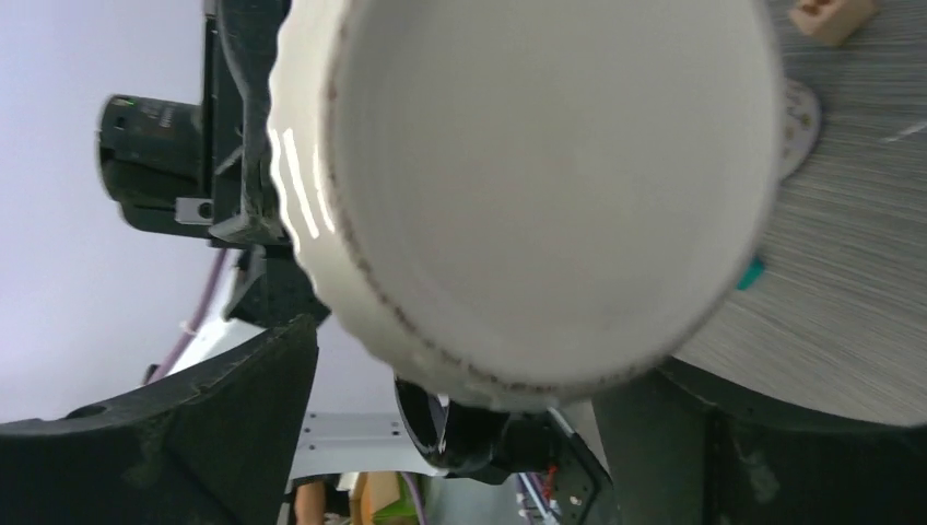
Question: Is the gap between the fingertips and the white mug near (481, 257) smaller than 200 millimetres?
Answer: yep

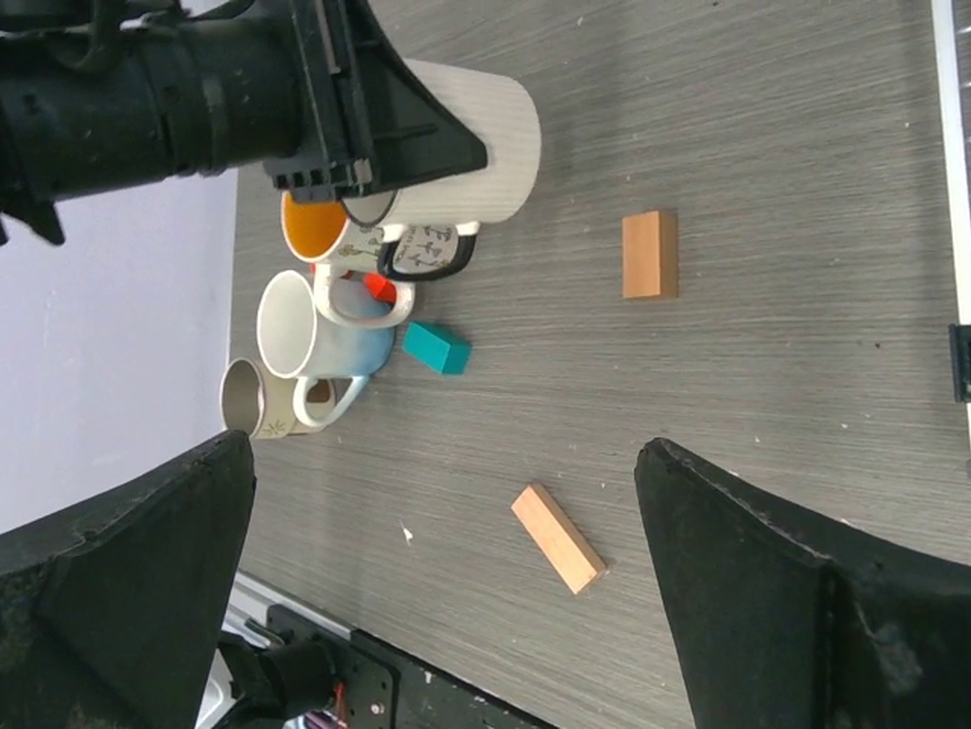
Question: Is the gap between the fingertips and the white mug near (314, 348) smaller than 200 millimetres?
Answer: nope

